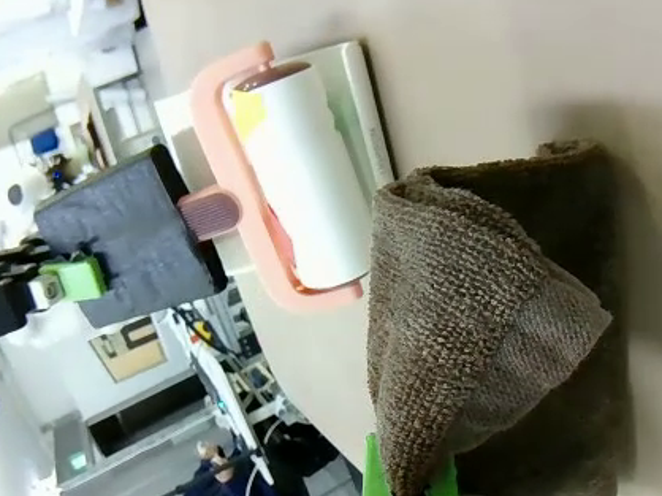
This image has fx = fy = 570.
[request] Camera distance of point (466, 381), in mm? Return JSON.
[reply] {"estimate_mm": 110}
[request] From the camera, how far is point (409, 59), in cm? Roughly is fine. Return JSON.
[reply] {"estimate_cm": 25}
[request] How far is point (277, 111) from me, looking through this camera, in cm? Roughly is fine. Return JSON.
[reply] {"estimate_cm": 26}
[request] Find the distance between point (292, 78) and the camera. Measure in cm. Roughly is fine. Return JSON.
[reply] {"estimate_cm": 26}
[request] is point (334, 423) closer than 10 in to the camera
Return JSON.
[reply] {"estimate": false}
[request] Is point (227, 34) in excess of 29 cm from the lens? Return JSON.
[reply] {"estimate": true}
